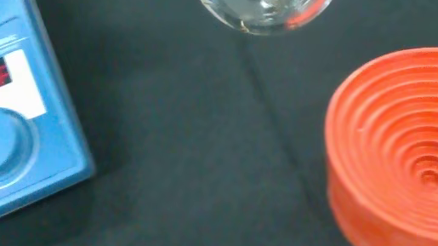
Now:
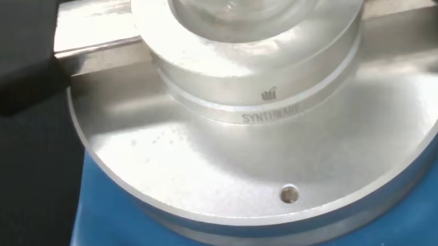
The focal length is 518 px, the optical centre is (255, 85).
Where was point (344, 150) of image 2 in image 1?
out of view
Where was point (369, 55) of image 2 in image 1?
out of view
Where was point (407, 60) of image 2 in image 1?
out of view
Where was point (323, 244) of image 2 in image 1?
out of view
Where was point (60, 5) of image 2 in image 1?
out of view
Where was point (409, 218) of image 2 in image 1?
out of view
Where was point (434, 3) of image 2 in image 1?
out of view
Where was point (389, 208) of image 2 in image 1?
out of view
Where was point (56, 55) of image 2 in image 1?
out of view
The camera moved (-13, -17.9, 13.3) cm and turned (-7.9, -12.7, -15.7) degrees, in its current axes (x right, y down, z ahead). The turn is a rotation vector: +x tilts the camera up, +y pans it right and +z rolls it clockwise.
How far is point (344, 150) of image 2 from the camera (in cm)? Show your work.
Match in image 1: out of view, so can't triangulate
Depth ≈ 16.2 cm
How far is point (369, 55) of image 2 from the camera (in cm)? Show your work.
Match in image 1: out of view, so can't triangulate
Depth ≈ 18.0 cm
